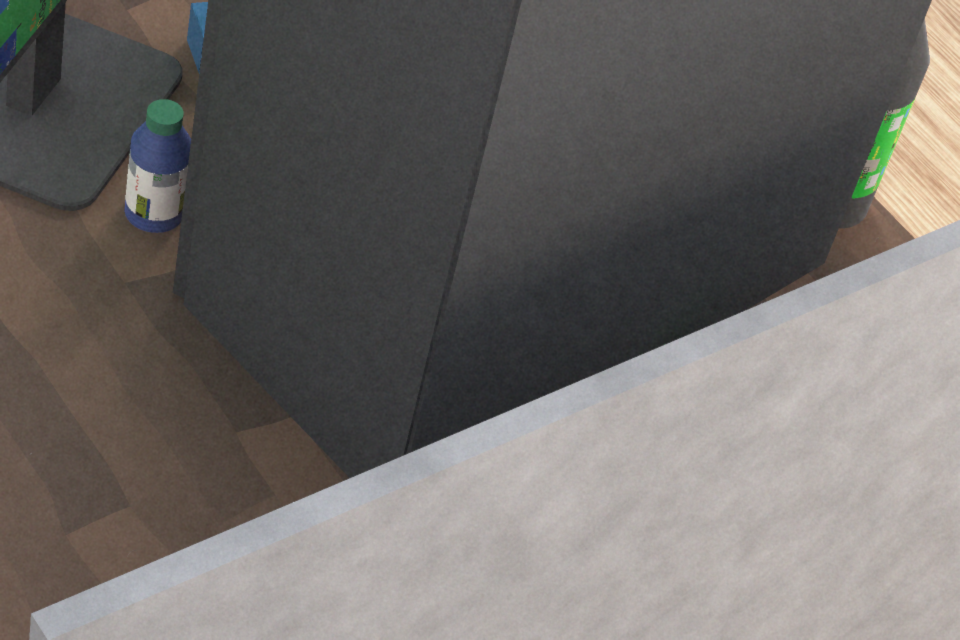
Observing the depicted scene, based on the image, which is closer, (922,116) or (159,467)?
(159,467)

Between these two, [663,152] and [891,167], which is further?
[891,167]

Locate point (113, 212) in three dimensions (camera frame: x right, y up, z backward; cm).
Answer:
(-31.4, 9.2, -208.4)

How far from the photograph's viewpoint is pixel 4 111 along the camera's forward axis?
2.127 metres

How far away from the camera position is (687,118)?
5.905 ft

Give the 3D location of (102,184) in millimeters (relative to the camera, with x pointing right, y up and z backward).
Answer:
(-325, 116, -2091)

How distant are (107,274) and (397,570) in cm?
60.5

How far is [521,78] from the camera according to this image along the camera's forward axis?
158.8cm

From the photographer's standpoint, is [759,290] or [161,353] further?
[759,290]

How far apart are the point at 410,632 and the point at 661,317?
50.6 centimetres

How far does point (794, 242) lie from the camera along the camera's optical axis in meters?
2.111

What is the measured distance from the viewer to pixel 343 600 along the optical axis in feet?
4.955

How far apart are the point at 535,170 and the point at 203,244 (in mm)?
378

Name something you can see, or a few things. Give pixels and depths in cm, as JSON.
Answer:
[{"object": "bottle", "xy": [158, 169], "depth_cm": 202.0}]

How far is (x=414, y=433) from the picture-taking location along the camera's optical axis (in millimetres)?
1838

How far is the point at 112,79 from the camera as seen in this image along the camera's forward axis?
2178 mm

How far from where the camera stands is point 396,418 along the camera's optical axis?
1.843 meters

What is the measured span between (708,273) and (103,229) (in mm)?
514
